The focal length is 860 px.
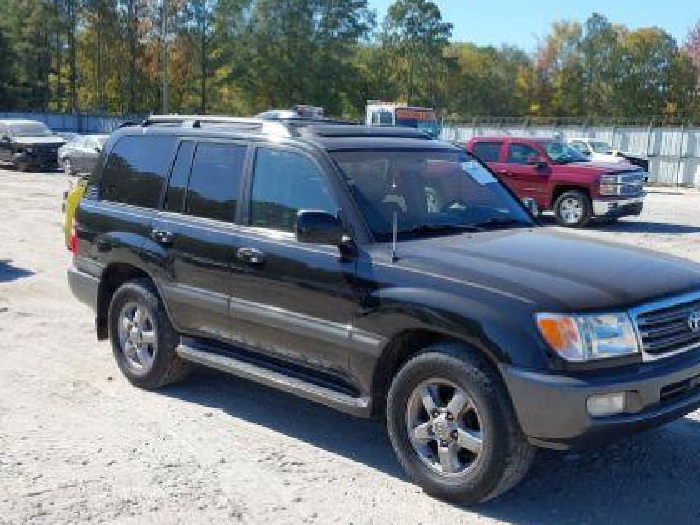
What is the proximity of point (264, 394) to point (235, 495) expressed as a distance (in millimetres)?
1812

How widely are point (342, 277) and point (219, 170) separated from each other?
148 cm

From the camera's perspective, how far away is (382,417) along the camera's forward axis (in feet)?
17.1

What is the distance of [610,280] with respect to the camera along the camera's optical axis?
429cm

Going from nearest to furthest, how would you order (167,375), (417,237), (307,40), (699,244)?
(417,237) < (167,375) < (699,244) < (307,40)

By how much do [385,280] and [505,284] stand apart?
2.28 ft

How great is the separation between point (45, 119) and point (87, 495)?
59527mm

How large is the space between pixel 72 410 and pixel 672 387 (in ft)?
12.9

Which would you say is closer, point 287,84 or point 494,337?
point 494,337

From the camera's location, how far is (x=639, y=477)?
186 inches

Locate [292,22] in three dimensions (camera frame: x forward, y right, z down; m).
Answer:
(74.01, -4.82, -20.33)

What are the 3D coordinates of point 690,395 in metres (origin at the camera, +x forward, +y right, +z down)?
(4.31, 1.76, 0.69)

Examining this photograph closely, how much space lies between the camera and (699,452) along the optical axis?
16.6ft

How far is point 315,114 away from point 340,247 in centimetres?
214

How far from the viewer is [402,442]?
4.55m

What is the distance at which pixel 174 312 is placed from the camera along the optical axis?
600cm

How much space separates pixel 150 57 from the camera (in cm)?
8204

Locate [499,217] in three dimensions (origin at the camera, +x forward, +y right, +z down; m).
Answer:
(5.53, 0.97, -0.29)

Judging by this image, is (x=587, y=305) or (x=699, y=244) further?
(x=699, y=244)

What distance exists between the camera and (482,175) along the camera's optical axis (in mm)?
5848

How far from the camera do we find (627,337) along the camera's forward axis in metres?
4.06

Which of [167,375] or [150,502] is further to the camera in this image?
[167,375]

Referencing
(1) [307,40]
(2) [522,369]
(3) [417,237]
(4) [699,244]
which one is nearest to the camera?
(2) [522,369]
